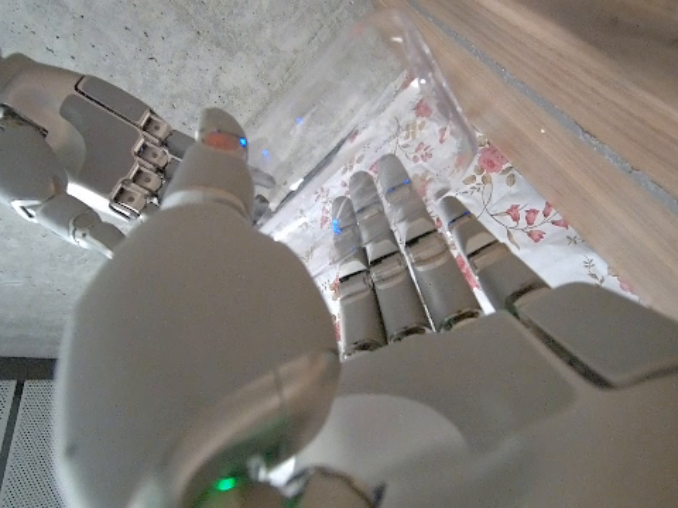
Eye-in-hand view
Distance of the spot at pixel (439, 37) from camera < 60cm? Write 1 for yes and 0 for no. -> 1
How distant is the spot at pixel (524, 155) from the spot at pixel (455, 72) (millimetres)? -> 153mm
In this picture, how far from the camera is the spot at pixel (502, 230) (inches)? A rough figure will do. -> 20in
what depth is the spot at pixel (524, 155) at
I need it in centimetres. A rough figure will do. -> 41cm
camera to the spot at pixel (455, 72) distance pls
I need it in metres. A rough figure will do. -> 0.46m
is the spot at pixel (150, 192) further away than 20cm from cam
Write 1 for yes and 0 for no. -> 1
